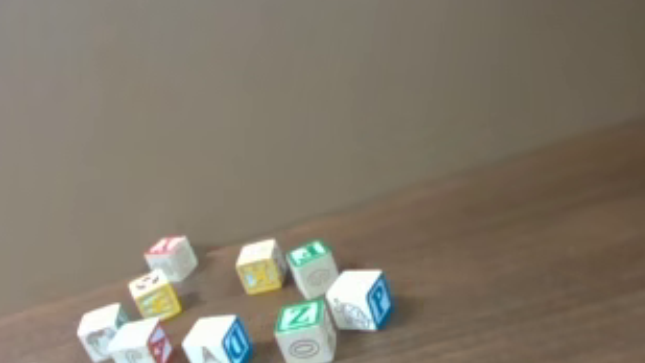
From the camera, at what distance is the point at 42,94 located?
592 mm

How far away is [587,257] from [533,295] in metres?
0.052

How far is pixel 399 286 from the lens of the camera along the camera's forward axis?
0.483 m

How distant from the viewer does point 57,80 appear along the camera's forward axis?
588 mm

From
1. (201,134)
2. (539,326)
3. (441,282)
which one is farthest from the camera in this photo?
(201,134)

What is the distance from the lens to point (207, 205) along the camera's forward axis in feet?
2.089

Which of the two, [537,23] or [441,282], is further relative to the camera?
[537,23]

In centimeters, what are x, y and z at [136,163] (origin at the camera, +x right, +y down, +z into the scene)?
(-16.6, -1.5, 61.8)

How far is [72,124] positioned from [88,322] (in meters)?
0.183

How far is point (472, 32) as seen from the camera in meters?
0.590

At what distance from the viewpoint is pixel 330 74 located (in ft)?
1.959

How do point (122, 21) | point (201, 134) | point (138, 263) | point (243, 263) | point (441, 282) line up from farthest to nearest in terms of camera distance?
point (138, 263) > point (201, 134) > point (122, 21) > point (243, 263) > point (441, 282)

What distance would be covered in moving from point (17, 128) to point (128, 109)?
0.097 metres

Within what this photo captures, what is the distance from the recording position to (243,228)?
64.7cm

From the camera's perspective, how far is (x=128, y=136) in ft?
1.996

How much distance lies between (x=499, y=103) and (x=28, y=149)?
42.2 cm

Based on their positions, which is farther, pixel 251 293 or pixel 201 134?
pixel 201 134

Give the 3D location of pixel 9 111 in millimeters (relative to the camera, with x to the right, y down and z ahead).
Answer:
(-268, -59, 595)

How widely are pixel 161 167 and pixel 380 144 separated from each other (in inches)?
7.87

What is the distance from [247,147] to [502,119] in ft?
0.766

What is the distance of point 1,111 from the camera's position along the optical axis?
594mm

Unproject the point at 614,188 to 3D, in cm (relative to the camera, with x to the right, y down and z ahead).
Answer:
(22.7, 0.6, 51.5)
